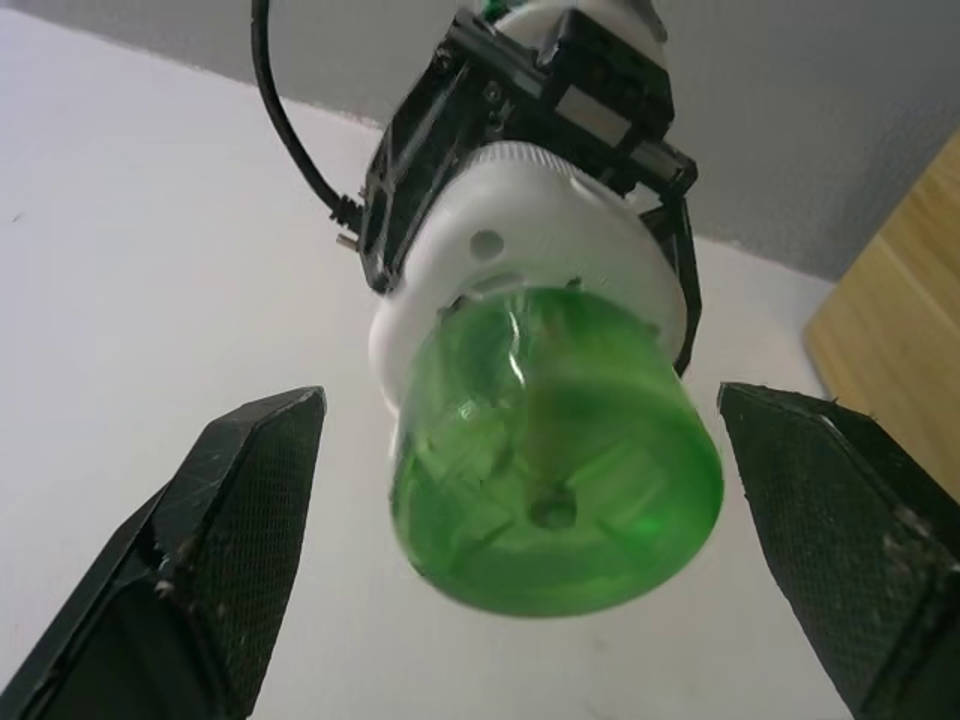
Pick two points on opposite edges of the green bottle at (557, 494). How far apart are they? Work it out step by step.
Actual span ≈ 5.7 cm
Endpoints: (557, 288), (557, 615)
Apparent span = 615 − 288 = 327 px
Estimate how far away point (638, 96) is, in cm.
14.5
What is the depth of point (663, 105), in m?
0.148
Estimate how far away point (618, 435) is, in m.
0.089
